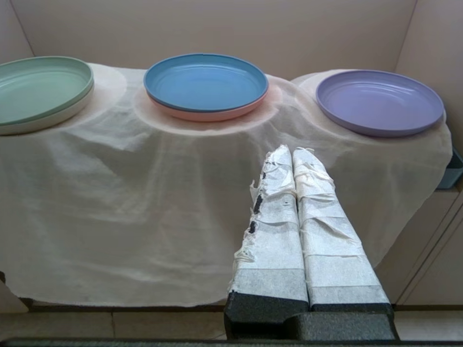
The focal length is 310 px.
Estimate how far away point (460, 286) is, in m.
0.666
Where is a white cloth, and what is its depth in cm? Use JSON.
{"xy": [115, 203], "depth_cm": 42.9}
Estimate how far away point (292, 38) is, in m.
0.671
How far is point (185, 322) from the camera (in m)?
0.730
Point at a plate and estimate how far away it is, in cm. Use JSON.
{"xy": [379, 100], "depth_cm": 53.3}
